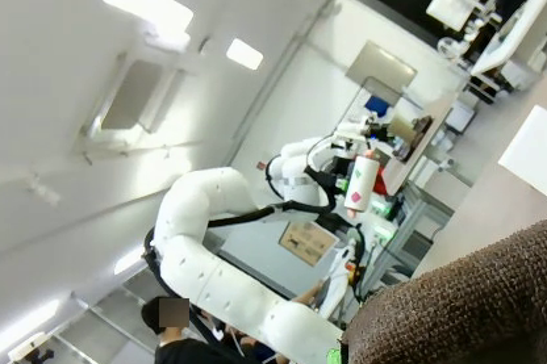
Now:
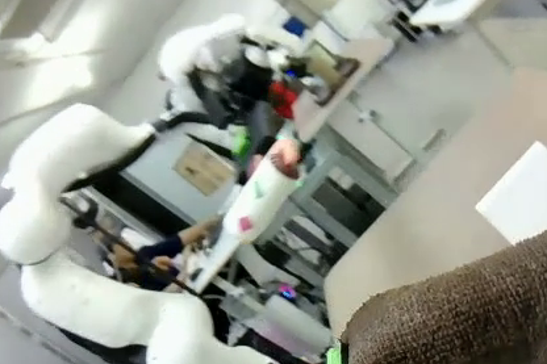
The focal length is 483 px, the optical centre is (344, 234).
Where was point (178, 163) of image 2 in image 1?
[282, 237]
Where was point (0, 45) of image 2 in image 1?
[102, 135]
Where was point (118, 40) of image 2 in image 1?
[213, 131]
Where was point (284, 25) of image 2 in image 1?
[366, 105]
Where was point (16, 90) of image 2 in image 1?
[122, 178]
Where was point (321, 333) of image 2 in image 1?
out of view
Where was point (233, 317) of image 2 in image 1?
out of view
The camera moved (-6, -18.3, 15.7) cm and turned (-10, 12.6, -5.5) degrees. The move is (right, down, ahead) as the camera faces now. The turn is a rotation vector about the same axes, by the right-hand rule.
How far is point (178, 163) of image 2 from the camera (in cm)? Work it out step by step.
Same point in image 1: (282, 237)
Lens distortion: too large to triangulate
Depth by eye: about 299.8 cm
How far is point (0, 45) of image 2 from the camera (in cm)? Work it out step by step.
Same point in image 1: (102, 135)
Lens distortion: too large to triangulate
Depth by eye: about 215.8 cm
